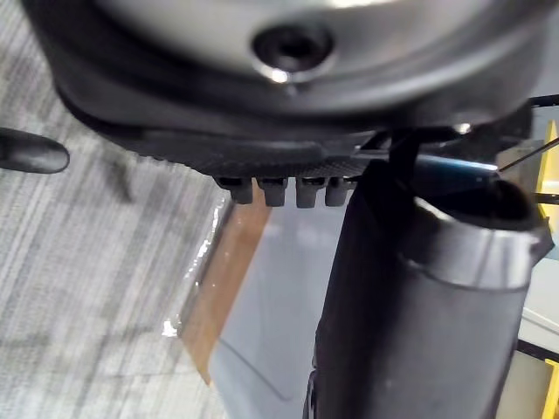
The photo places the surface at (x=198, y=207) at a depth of 26.3 inches.
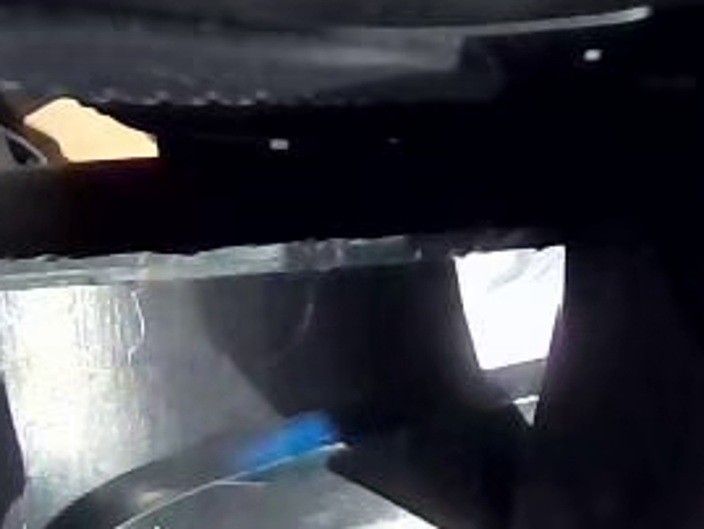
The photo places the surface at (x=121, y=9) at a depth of 2.2 inches.
